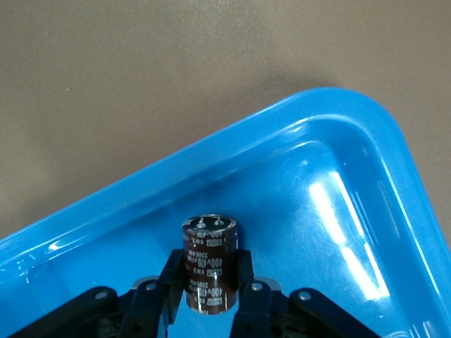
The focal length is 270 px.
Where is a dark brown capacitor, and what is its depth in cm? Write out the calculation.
Pixel: (209, 263)
Edges: (209, 214), (213, 314)
Size in pixels = √((213 - 209)² + (314 - 214)²) = 100 px
Real size ≈ 5.2 cm
Depth = focal length · real size / size in pixels = 270 · 5.2 / 100 = 14.0 cm
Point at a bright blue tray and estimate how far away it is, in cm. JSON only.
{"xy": [332, 113], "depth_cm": 11.6}
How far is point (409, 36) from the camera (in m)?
0.136
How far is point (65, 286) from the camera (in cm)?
17.9
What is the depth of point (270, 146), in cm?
13.1
